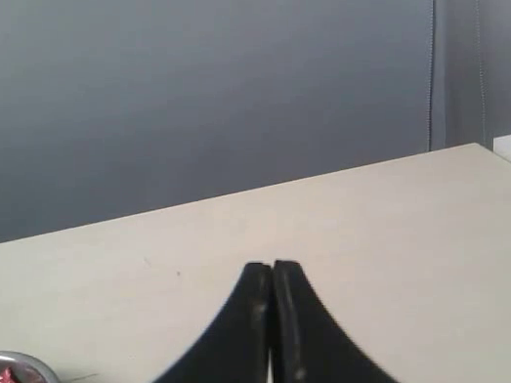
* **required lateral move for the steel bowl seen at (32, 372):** left
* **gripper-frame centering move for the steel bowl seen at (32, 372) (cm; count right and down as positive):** (-19, 21)
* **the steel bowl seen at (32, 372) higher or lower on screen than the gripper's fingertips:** lower
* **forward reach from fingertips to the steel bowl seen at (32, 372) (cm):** 20
